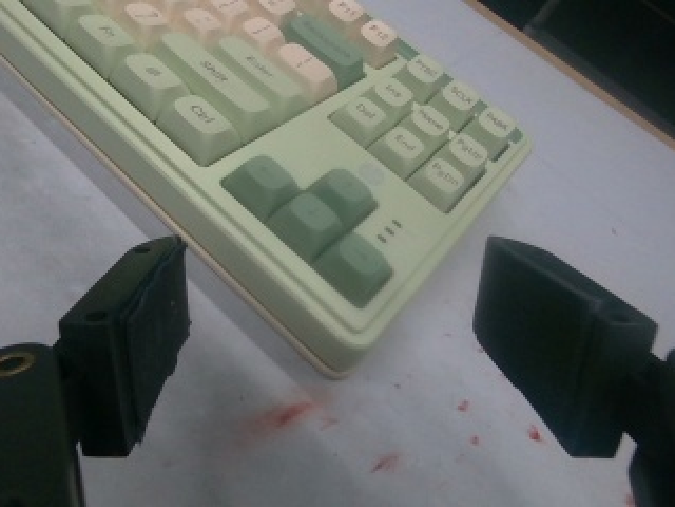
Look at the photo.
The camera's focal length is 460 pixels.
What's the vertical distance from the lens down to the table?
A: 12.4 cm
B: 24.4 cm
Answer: A
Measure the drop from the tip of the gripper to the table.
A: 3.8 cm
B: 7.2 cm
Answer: A
